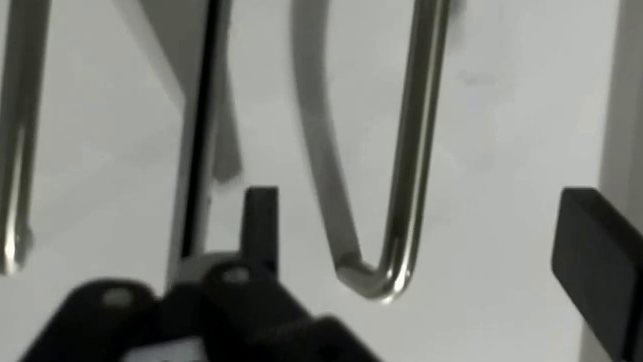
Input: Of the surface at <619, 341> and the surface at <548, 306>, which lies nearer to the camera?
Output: The surface at <619, 341>.
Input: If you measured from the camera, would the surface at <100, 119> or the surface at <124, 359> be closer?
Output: The surface at <124, 359>.
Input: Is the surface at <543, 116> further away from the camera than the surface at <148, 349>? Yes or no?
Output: Yes.
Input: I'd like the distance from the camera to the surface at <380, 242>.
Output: 20.7 cm.
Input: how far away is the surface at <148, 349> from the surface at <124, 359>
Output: 0.8 cm.
